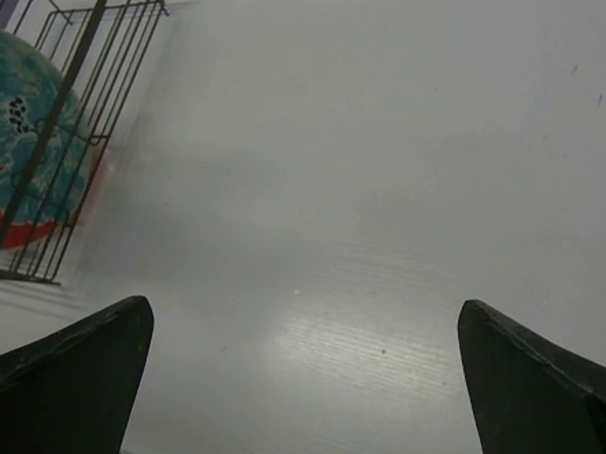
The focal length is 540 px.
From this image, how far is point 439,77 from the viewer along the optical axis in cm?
48.9

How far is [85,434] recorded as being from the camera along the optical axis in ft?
0.36

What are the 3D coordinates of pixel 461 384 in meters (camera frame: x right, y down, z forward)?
(0.116, 0.115, 0.386)

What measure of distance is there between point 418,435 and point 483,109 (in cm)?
27.3

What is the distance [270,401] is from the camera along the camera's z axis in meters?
0.44

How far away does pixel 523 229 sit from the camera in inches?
16.07

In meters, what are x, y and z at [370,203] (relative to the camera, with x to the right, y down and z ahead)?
(0.060, -0.020, 0.471)

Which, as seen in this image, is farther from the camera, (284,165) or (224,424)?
(284,165)

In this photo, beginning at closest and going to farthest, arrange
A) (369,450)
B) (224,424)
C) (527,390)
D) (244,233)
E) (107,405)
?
(527,390) → (107,405) → (369,450) → (224,424) → (244,233)

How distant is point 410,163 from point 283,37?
224 millimetres

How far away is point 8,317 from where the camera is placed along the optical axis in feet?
1.99

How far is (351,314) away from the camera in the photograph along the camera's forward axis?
441mm

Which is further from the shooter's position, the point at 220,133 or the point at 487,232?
the point at 220,133

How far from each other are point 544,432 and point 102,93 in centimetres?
69.0

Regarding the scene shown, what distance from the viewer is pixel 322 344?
1.450 feet

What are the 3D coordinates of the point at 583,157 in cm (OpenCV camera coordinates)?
(21.8, -5.4, 40.9)

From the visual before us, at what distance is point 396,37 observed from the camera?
525 millimetres

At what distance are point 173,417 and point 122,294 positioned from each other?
0.14 m

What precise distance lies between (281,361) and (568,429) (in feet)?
1.26

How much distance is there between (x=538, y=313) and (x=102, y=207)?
0.46 metres

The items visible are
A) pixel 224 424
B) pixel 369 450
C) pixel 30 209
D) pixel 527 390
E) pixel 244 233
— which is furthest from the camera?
pixel 30 209

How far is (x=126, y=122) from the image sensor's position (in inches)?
25.32

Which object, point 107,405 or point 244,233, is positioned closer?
point 107,405
